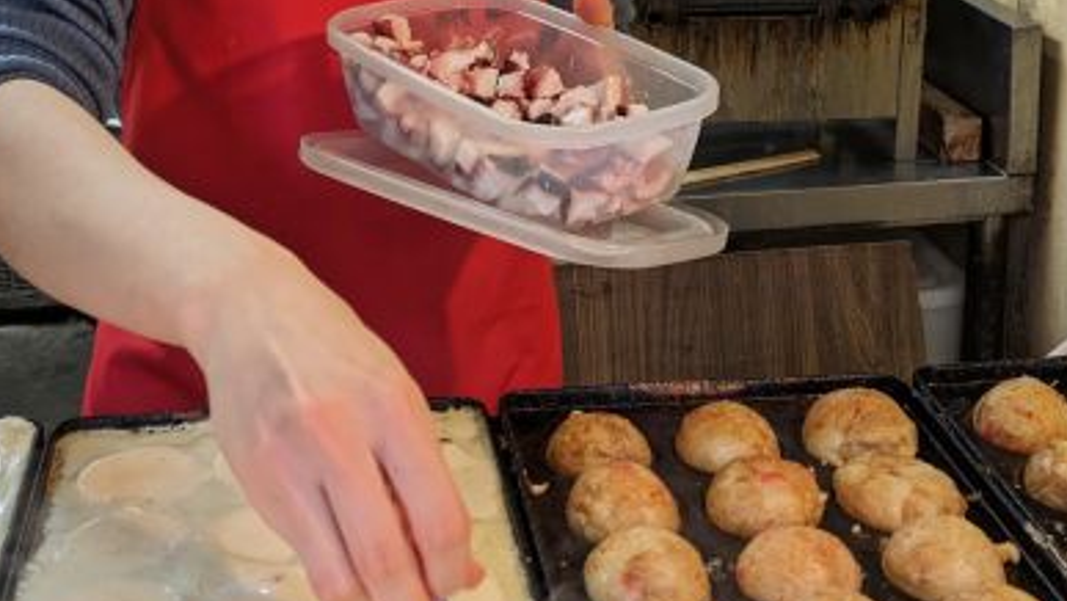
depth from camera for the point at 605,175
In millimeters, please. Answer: Approximately 953 mm
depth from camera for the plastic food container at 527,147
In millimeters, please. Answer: Approximately 948 mm
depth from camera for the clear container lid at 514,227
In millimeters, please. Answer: Approximately 939 mm
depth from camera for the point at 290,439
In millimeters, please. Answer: Approximately 771 mm
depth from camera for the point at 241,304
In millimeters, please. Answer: Approximately 789 mm
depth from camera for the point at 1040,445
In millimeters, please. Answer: Approximately 1060 mm
